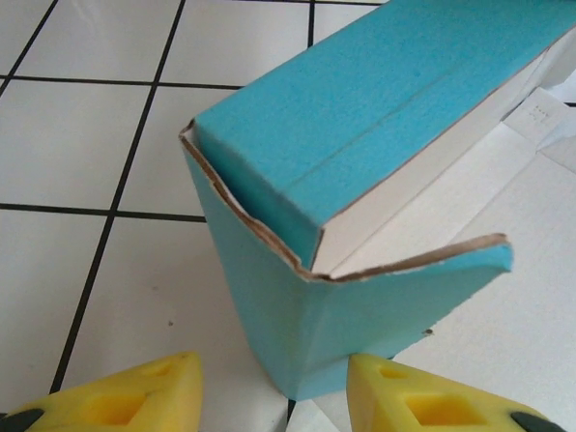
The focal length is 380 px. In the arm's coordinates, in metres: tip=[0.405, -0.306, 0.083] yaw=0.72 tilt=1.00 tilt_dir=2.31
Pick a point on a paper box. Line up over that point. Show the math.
Paper box: at (305, 161)
Going straight down, the gripper lands at: (277, 409)
Gap right in the picture ≈ 0.005 m
Gap up in the picture ≈ 0.015 m
Picture right, in the arm's axes = (cos(yaw), sin(yaw)) = (cos(0.72), sin(0.72)) = (0.752, 0.659)
Picture up, in the arm's axes = (-sin(yaw), cos(yaw)) = (-0.659, 0.752)
Move = gap right × picture right + gap up × picture up = 0.005 × (0.752, 0.659) + 0.015 × (-0.659, 0.752) = (-0.006, 0.015) m
Goal = tip + move = (0.405, -0.306) + (-0.006, 0.015) = (0.399, -0.291) m
Distance to move = √((-0.006)² + 0.015²) = 0.016 m
Already lined up (within 0.02 m)? 0.016 < 0.02, so yes
